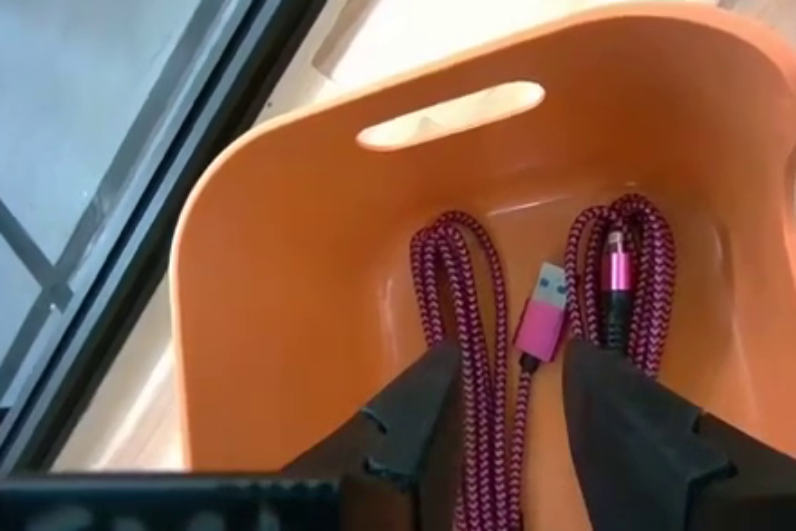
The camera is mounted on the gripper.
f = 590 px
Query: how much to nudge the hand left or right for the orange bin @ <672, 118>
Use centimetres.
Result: 4.2 centimetres right
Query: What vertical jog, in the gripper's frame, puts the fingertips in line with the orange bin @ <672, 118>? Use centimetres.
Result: 4.0 centimetres up
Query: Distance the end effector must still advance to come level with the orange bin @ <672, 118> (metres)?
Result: Approximately 0.051 metres
